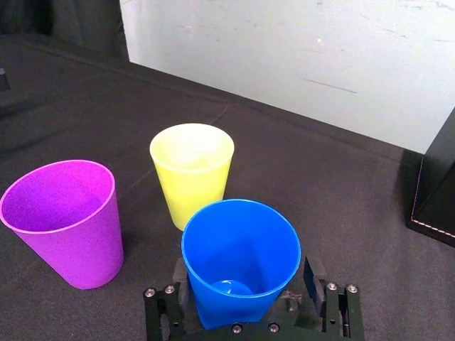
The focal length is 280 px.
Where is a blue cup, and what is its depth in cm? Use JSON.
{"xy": [240, 246], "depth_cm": 18.6}
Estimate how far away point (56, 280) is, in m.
0.212
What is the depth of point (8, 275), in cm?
21.2
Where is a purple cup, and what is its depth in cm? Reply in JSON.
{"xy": [60, 209], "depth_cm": 20.6}
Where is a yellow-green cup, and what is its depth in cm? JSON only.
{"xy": [192, 153], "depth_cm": 24.8}
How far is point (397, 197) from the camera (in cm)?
30.3
